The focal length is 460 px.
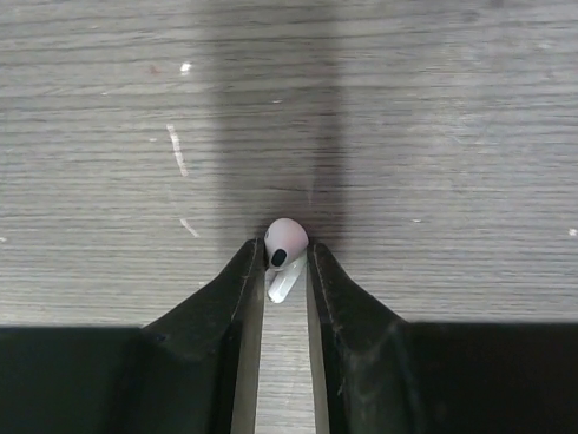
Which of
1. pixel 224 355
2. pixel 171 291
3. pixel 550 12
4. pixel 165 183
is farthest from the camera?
pixel 171 291

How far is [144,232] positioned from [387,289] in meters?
0.083

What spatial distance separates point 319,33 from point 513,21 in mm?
49

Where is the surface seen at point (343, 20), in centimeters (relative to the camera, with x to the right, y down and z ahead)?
(1.4, -5.0, 11.6)

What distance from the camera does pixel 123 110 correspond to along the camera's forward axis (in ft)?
0.434

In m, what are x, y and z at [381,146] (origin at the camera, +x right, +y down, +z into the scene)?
(0.026, -0.020, 0.132)

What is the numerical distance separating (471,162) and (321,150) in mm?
43

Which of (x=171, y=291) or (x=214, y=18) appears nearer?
(x=214, y=18)

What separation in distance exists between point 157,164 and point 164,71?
0.029 metres

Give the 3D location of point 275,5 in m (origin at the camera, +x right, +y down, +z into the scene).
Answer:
(-0.003, -0.054, 0.115)

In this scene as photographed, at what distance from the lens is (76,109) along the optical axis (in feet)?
0.437

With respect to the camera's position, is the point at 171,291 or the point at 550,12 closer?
the point at 550,12

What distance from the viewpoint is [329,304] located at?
0.093m

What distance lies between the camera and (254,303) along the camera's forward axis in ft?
0.349

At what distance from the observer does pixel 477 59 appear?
118 mm

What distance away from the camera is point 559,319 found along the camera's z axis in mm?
156

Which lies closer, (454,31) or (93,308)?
(454,31)

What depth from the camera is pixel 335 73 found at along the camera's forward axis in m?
0.123

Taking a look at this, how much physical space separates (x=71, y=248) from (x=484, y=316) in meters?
0.143

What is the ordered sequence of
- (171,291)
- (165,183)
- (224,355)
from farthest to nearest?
(171,291), (165,183), (224,355)

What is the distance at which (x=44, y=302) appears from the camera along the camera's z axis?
0.172 metres

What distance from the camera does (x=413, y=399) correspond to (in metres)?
0.034

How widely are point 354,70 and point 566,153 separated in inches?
2.55
